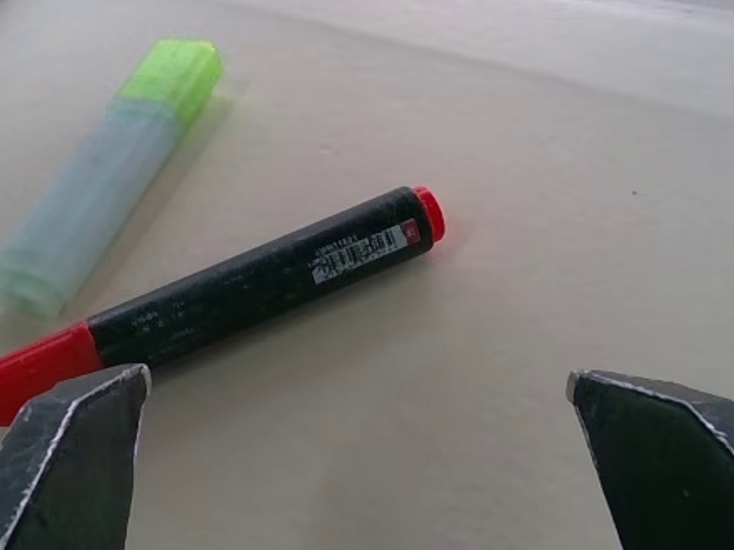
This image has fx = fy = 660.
Input: distance pixel (472, 497) and the red marker @ (211, 299)
Answer in m.
Output: 0.074
Input: Tell me the distance from the camera to the red marker @ (211, 299). Answer in m.
Output: 0.155
Input: Please verify whether the lens is less than 0.1 meters from pixel (476, 14).
Output: no
Input: Measure how far pixel (349, 354) and pixel (621, 532) are from each other. Answer in m.
Output: 0.077
